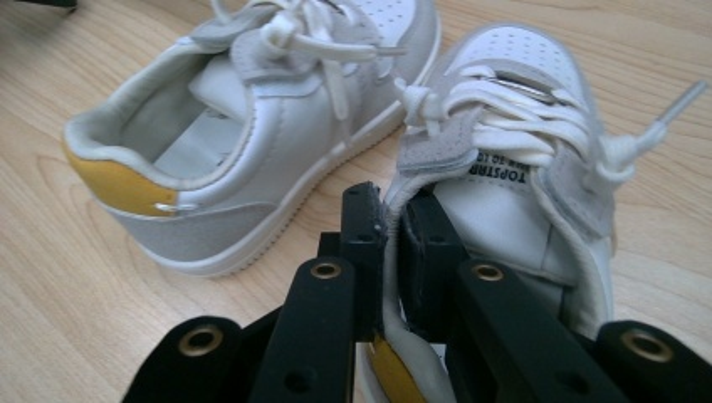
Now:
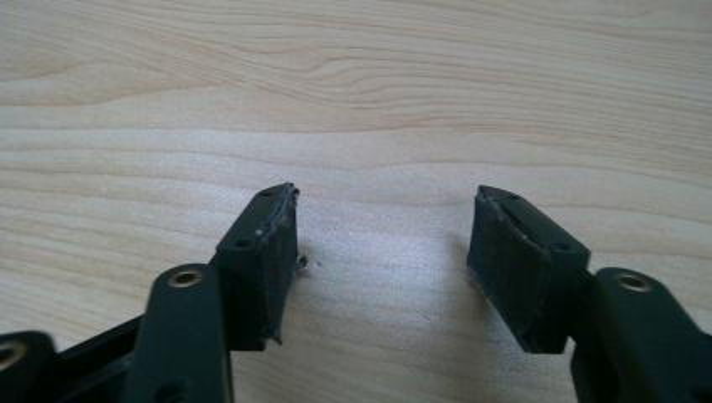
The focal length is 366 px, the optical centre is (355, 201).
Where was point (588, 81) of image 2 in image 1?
out of view
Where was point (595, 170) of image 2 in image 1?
out of view
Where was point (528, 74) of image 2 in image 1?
out of view
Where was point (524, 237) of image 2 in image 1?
on the gripper
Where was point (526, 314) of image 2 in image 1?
on the gripper
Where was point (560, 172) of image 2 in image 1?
out of view
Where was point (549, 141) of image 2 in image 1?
out of view
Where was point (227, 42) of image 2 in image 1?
[666, 155]
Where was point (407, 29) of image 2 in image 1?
out of view
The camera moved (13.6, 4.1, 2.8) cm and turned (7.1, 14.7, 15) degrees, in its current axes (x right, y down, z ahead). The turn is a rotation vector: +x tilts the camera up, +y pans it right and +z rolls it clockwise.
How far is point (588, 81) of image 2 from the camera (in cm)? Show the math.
Match in image 1: out of view, so can't triangulate
Depth by eye ≈ 14.5 cm
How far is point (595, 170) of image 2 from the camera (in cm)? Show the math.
Match in image 1: out of view, so can't triangulate
Depth by eye ≈ 12.4 cm
